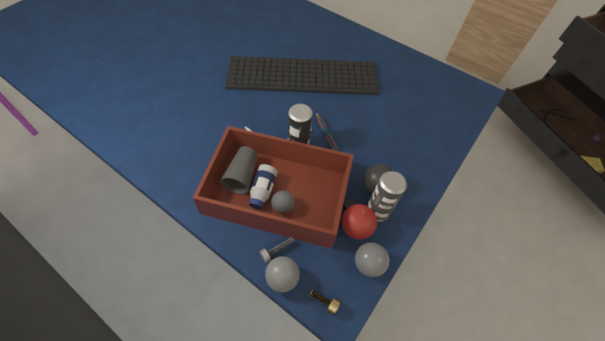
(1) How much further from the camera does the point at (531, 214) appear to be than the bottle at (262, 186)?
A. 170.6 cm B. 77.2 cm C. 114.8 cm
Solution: B
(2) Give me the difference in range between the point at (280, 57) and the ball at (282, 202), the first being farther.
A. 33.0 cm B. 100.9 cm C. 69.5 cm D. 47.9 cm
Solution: A
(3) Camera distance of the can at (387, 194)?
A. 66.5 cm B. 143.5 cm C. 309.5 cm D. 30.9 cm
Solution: A
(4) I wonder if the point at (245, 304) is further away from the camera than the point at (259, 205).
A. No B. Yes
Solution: B
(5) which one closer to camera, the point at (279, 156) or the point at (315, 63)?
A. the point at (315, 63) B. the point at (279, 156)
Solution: B
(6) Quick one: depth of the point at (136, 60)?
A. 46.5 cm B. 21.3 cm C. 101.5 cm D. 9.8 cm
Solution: C
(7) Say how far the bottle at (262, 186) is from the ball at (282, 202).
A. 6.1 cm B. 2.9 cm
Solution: A
